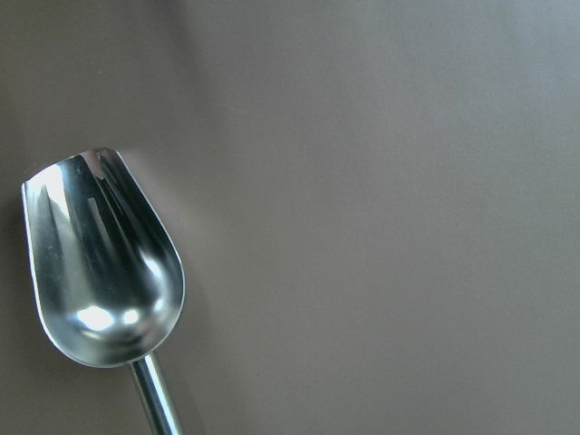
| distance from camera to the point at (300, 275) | 31.3 centimetres |
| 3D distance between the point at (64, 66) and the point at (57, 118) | 3.6 centimetres |
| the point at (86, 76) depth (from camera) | 29.4 centimetres |
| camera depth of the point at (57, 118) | 29.5 centimetres |
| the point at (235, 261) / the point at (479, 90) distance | 22.1 centimetres |
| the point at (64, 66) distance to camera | 29.3 centimetres |
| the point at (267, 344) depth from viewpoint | 31.6 centimetres |
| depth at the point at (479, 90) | 31.0 centimetres |
